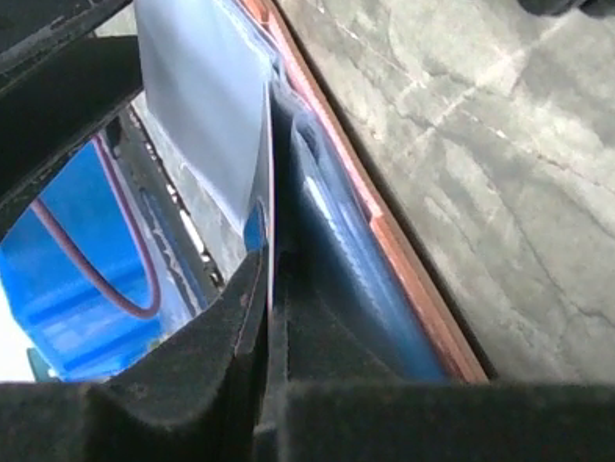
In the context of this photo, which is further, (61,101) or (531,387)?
(61,101)

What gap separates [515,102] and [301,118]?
0.058m

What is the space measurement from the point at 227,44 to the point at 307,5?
3.7 centimetres

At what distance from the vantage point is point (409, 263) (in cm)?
10.9

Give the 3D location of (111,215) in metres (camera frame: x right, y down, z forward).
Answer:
(-0.169, -0.014, 0.586)

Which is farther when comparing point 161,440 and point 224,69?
point 224,69

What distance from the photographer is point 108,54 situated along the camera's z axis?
0.682 feet

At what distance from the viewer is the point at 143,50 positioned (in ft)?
0.589

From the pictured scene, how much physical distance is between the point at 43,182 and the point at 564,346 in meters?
0.168

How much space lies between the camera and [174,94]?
0.180 m

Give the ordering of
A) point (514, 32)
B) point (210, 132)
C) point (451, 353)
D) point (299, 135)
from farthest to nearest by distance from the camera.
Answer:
point (210, 132) > point (299, 135) > point (451, 353) > point (514, 32)

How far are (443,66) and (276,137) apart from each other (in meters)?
0.060

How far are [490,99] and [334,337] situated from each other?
0.039 meters

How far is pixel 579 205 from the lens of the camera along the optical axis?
71mm

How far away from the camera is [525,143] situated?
0.075 metres

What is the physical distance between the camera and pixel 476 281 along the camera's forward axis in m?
0.097

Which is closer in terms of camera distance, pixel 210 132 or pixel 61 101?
pixel 210 132

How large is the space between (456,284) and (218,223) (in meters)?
0.163

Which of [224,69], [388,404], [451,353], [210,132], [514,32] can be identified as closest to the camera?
[388,404]

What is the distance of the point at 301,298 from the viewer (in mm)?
113

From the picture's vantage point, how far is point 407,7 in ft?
0.278

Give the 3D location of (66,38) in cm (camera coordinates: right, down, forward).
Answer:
(-6.1, -4.8, 16.7)

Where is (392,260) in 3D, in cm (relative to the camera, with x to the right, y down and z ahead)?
(1.4, 0.5, 11.2)
